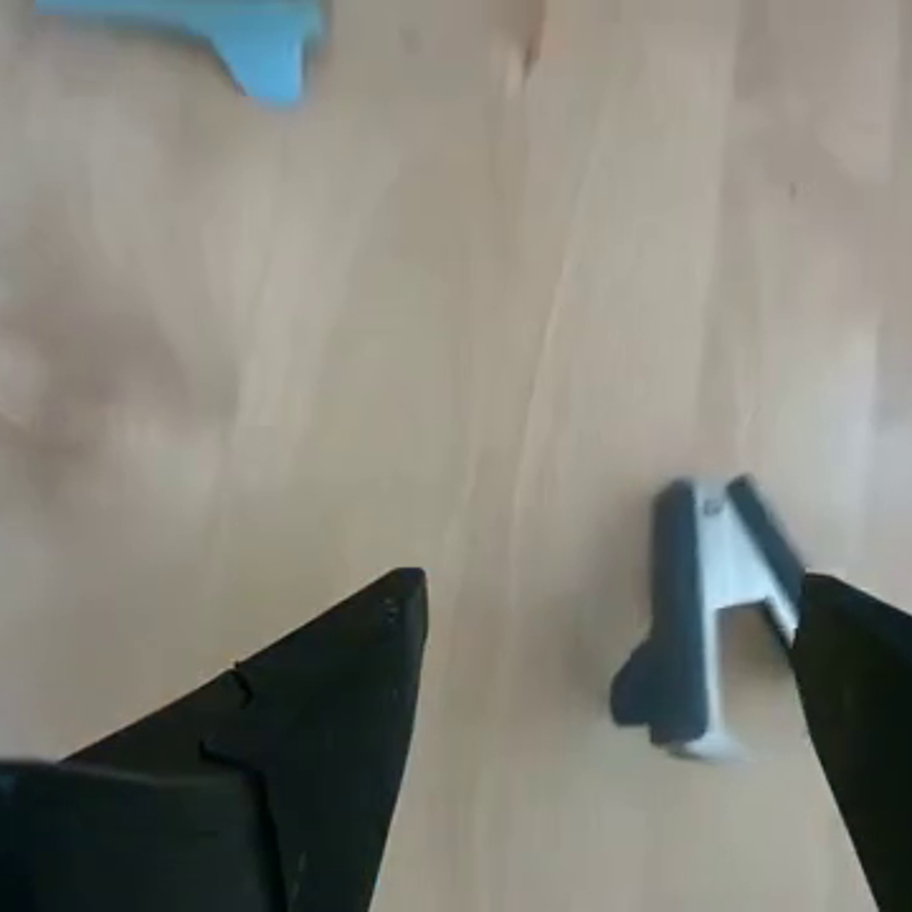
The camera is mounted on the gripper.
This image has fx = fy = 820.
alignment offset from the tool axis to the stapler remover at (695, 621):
22 millimeters to the right, 27 millimeters down
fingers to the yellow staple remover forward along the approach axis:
not in the image
